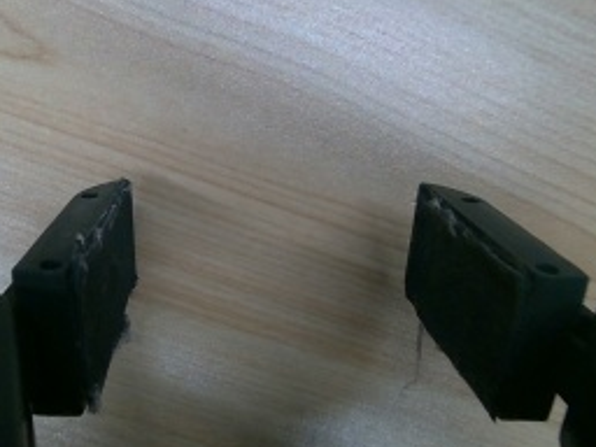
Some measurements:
1. What is the distance between the camera and pixel (301, 378)?
1) 2 inches
2) 1 inch
3) 4 inches
3) 4 inches
2. Where along the depth axis is pixel (224, 375), counting from the camera?
1) 1 inch
2) 4 inches
3) 3 inches
2) 4 inches
3. Depth of pixel (175, 126) from the viewer?
1) 4 inches
2) 8 inches
1) 4 inches
4. What's the range from the camera to pixel (299, 245)?
1) 4 inches
2) 7 inches
3) 3 inches
4) 2 inches
1) 4 inches
